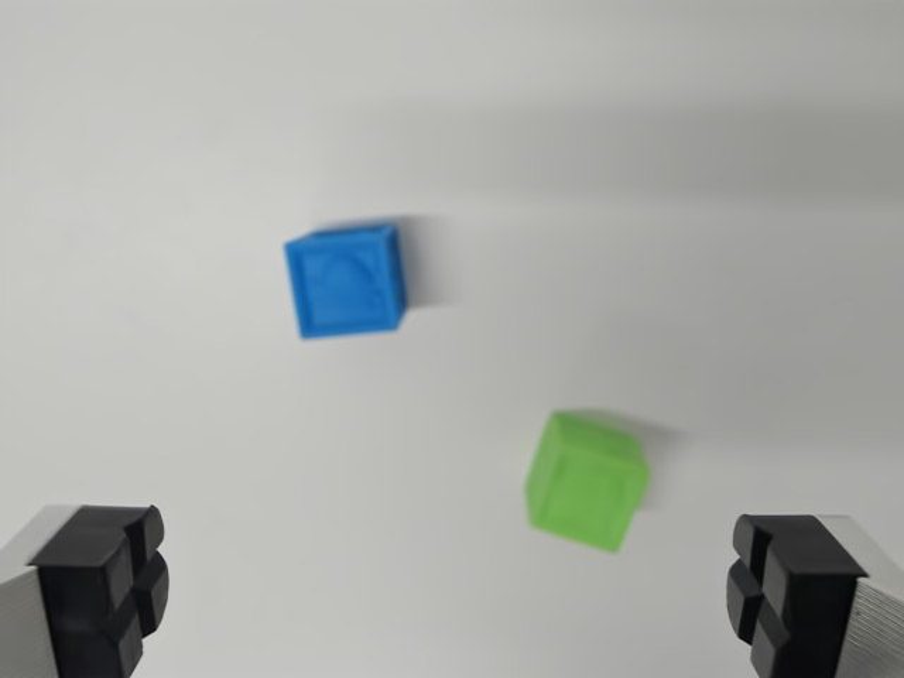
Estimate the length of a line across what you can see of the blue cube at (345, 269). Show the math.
True span ≈ 5.6 cm
Edge pixels: (340, 229), (353, 332)
Apparent span = √((353 - 340)² + (332 - 229)²) = 104 px
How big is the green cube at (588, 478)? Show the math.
True span ≈ 7.2 cm
Edge pixels: (569, 538), (606, 426)
Apparent span = √((606 - 569)² + (538 - 426)²) = 118 px
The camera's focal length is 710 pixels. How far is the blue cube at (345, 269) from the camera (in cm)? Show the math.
Distance from the camera = focal length · true span / apparent span = 710 · 5.6 / 104 = 38.2 cm
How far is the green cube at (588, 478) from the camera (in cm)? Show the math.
Distance from the camera = focal length · true span / apparent span = 710 · 7.2 / 118 = 43.3 cm
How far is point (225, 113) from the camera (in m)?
0.412
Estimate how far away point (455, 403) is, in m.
0.448
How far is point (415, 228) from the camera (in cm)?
42.4
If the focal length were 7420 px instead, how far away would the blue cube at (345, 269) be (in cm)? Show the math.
Distance from the camera = focal length · true span / apparent span = 7420 · 5.6 / 104 = 399.5 cm
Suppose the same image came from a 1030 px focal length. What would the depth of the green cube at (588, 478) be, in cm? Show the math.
Distance from the camera = focal length · true span / apparent span = 1030 · 7.2 / 118 = 62.8 cm
